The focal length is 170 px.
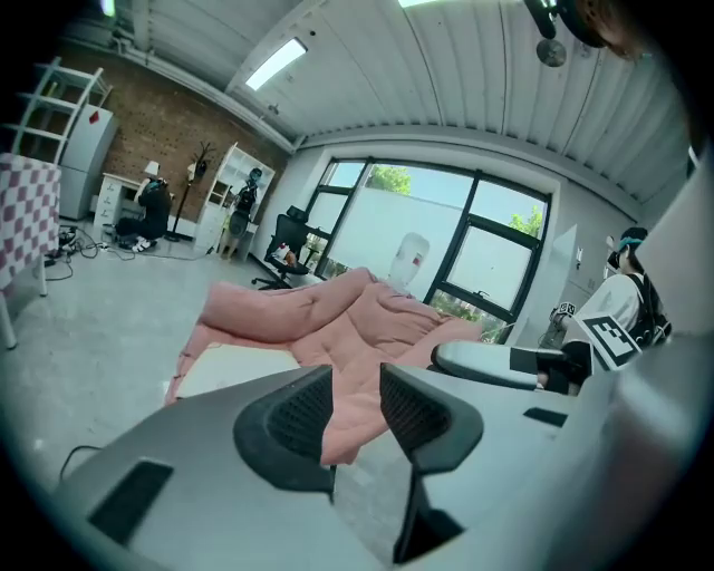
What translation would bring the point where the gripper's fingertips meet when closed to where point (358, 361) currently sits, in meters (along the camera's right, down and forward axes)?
(0.004, 0.214, 0.424)

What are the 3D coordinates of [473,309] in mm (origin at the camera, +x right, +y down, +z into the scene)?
(1317, 308, 1651)

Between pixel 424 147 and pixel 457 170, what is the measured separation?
53.8cm

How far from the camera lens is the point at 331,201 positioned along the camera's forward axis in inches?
112.59

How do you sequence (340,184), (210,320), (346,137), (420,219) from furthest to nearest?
(340,184) > (346,137) > (420,219) > (210,320)

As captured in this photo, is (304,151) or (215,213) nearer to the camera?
(215,213)

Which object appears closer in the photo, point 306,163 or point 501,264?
point 501,264

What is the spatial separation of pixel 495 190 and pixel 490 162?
354mm

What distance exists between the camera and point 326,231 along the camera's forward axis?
284.6cm

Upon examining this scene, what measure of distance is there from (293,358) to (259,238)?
11.955 ft

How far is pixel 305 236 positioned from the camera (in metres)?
2.503

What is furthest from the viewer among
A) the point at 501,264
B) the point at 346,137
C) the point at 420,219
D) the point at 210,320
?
the point at 346,137

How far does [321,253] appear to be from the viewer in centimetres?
275.2

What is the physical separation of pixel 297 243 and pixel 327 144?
2.117 metres

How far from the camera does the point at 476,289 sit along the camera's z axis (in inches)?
64.70

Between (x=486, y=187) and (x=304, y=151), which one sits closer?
(x=486, y=187)

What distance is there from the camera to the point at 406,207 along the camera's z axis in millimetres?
2191

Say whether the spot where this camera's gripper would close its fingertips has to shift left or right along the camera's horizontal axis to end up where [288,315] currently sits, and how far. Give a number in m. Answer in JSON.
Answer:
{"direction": "left", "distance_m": 0.279}

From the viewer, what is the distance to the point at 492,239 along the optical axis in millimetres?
1585

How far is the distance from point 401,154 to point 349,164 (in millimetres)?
1118

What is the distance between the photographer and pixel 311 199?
3071mm

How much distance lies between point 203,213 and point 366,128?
303.7cm

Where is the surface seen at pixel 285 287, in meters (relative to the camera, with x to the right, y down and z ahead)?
(-1.119, 0.086, 2.601)

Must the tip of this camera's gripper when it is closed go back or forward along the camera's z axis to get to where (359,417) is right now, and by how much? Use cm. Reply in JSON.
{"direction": "forward", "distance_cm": 14.8}

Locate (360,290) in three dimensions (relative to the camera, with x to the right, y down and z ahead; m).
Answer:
(0.027, 0.040, 0.783)

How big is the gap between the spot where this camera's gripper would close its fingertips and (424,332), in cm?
45.6

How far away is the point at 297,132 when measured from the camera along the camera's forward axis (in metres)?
2.816
